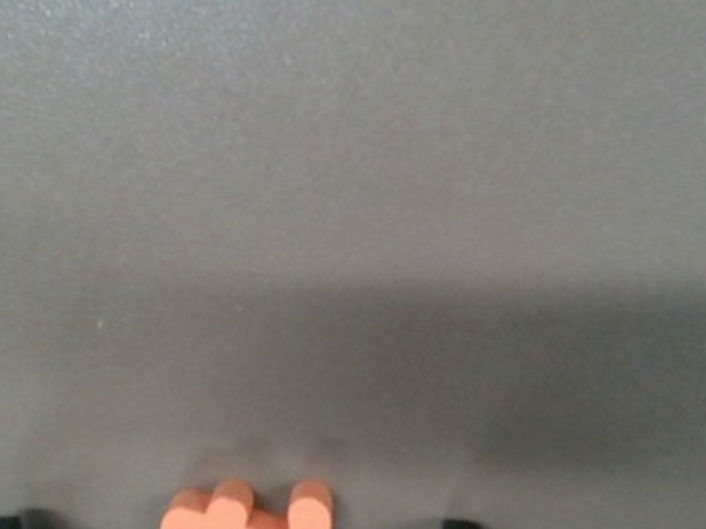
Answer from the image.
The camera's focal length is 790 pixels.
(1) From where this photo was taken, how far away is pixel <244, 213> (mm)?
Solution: about 141 millimetres
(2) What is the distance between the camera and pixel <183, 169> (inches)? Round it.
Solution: about 6 inches
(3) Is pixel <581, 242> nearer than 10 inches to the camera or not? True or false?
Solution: true
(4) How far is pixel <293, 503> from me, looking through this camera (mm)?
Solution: about 142 millimetres
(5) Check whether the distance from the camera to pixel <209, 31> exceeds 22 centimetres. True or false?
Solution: false
